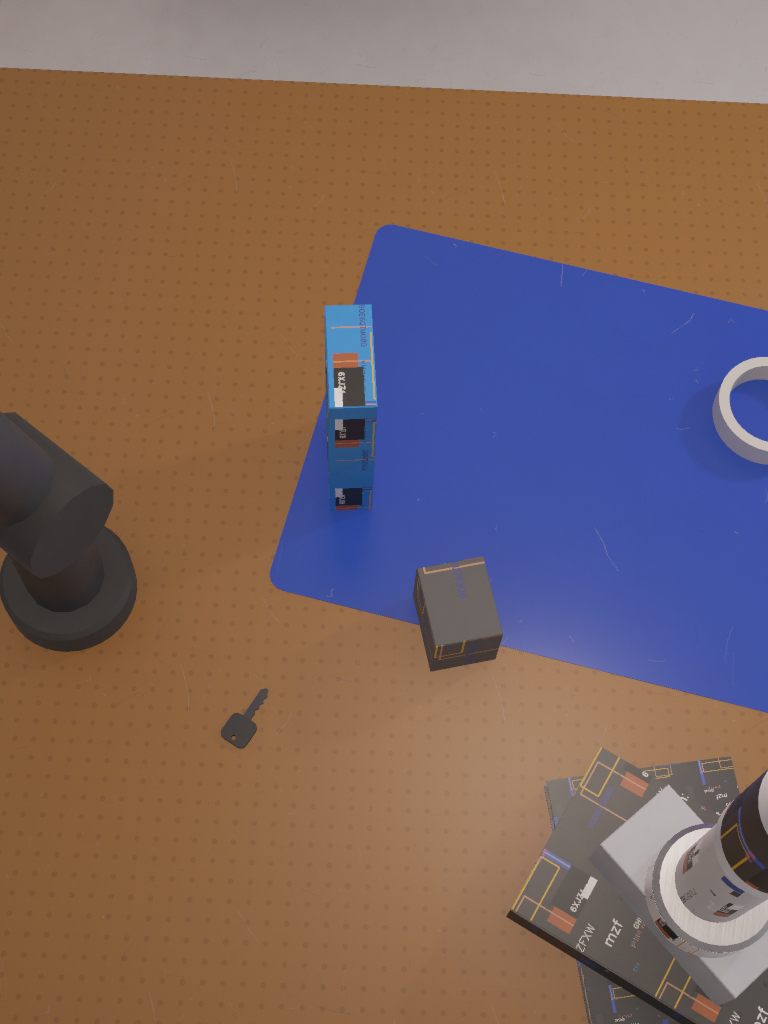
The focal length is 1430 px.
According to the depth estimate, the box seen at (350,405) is 1045 mm from the camera.
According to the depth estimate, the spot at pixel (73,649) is 1145 mm from the camera.
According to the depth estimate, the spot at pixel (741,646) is 1171 mm from the camera.
